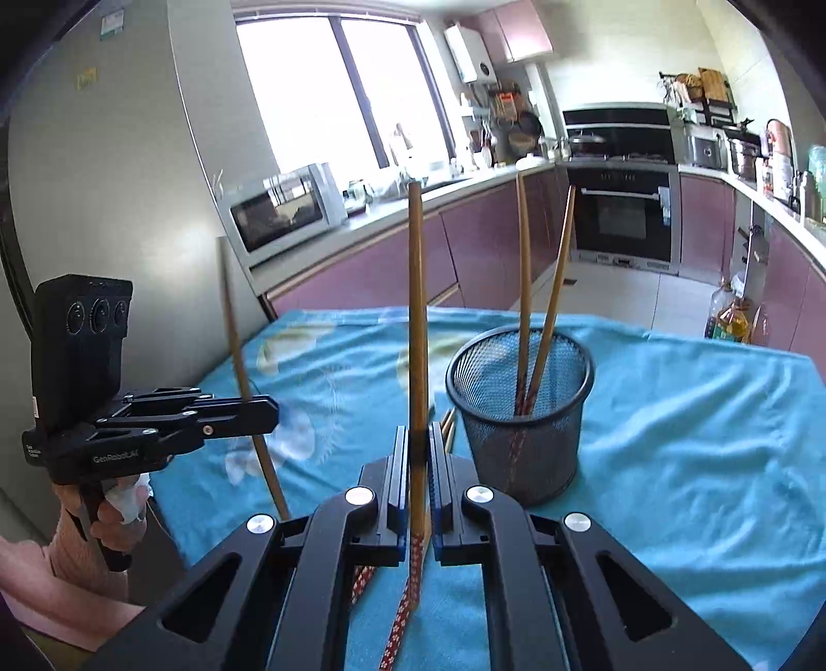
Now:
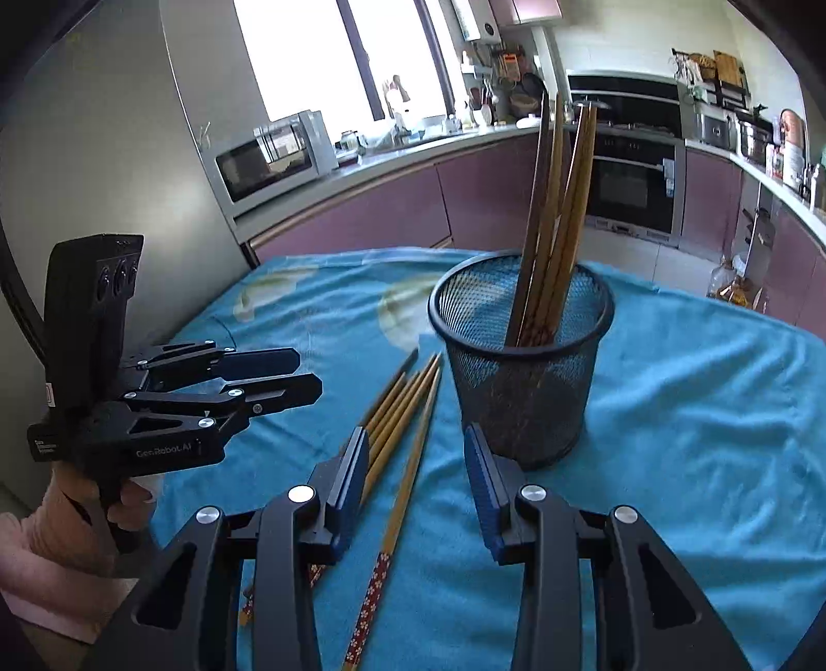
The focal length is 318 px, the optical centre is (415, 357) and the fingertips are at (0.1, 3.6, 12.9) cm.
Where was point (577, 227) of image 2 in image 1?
[558, 304]
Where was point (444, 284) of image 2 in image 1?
[456, 360]
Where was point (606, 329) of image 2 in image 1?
[588, 392]
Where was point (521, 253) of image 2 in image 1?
[518, 328]
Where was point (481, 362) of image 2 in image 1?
[487, 427]
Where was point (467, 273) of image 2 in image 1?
[477, 347]
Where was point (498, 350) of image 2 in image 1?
[498, 419]
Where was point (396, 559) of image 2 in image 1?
[423, 583]
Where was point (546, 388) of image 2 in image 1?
[538, 444]
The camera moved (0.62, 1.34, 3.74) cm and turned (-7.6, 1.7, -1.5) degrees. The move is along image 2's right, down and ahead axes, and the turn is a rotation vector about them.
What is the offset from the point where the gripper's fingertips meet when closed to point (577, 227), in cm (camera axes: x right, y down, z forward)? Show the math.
Match in image 1: (558, 304)
Lens distortion: too large to triangulate
Depth ≈ 13.3 cm
Right of the camera ≈ 8.0 cm
Down from the camera ≈ -6.4 cm
Offset = (right, down, depth) - fingertips = (8.0, -6.4, 13.3) - (0.1, 3.6, 12.9) = (7.9, -10.0, 0.4) cm
Between the fingers? no
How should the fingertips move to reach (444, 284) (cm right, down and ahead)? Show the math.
Match in image 1: (456, 360)
Lens distortion: small
Without the rotation = (456, 360) rotated by (7.6, -1.7, 1.5) degrees = (447, 319)
Parallax in y = 319 - 284 = 35 px
Pixels from centre = 319 - 357 = -38 px
Depth = (focal length * move down - pixels from centre * move ahead) / parallax = (318 * 1.34 - (-38) * 3.74) / 35 = (426.12 - (-142.12)) / 35 = 568.24 / 35 = 16.2 cm
Right of the camera = (x - centre x) * depth / focal length = (444 - 415) * 16.2 / 318 = 1.5 cm
Down from the camera = (y - centre y) * depth / focal length = (284 - 357) * 16.2 / 318 = -3.7 cm
Offset = (right, down, depth) - fingertips = (1.5, -3.7, 16.2) - (0.1, 3.6, 12.9) = (1.4, -7.3, 3.3) cm
Between the fingers? no
